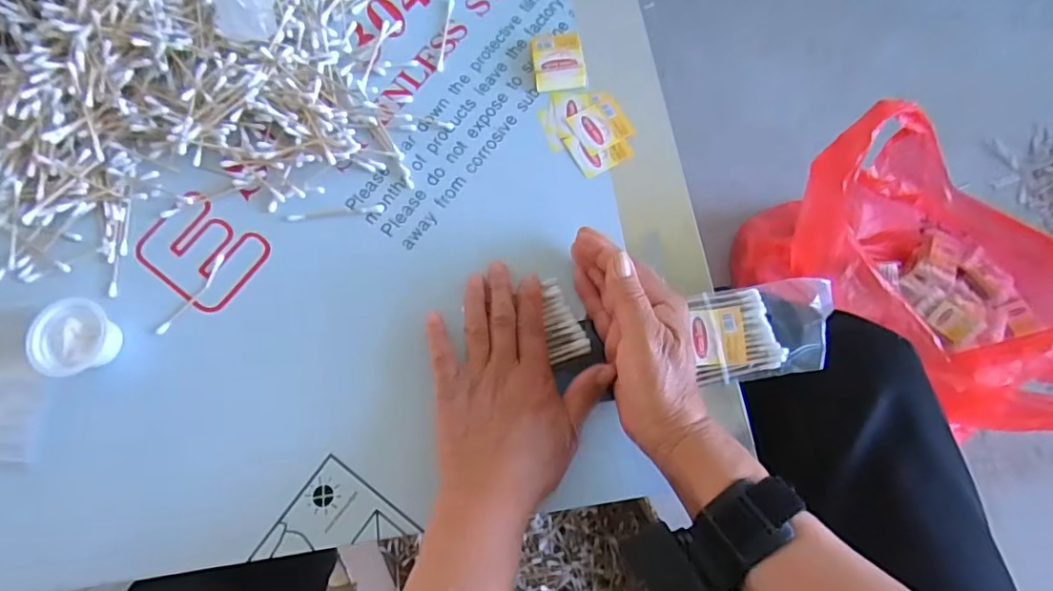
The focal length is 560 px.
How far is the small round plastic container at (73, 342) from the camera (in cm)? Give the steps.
Edge pixels: (25, 337), (123, 337)
Real size ≈ 6.9 cm
Apparent size = 123 - 25 = 98 px
Depth = focal length × real size / apparent size = 560 × 6.9 / 98 = 39.4 cm
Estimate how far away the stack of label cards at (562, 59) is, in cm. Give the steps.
Edge pixels: (555, 34), (562, 90)
Real size ≈ 4.7 cm
Apparent size = √((562 - 555)² + (90 - 34)²) = 56 px
Depth = focal length × real size / apparent size = 560 × 4.7 / 56 = 47.0 cm
